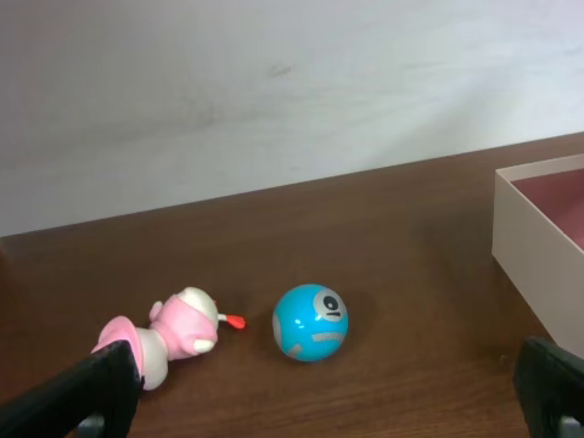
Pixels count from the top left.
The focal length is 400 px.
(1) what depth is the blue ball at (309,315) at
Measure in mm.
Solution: 288 millimetres from the camera.
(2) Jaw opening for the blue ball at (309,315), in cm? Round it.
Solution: It measures about 6 centimetres.
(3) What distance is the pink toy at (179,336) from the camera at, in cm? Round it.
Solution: Its depth is about 32 centimetres.
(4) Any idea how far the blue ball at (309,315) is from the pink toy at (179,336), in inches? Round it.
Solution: The distance is about 5 inches.
